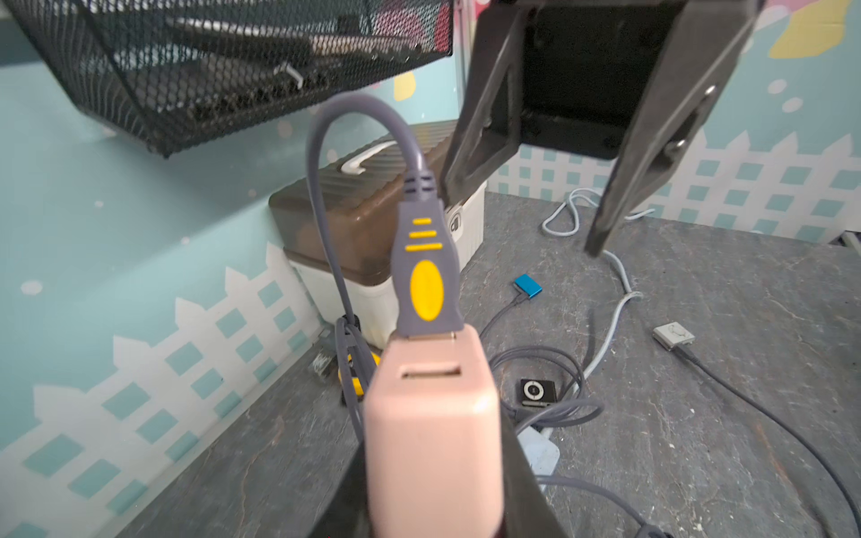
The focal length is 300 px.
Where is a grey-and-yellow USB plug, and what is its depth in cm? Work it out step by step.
Position in the image: (424, 274)
Edges: (391, 256), (456, 250)
Size in the image = √((456 − 391)² + (256 − 250)²) = 65 px
Physical size ≈ 1.7 cm
Depth = focal length × physical size ÷ size in the image = 300 × 1.7 ÷ 65 = 7.8 cm
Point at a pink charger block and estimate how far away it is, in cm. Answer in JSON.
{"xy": [433, 442], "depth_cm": 5.3}
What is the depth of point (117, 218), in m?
0.30
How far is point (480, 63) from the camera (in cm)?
12.7
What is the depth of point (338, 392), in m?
0.41
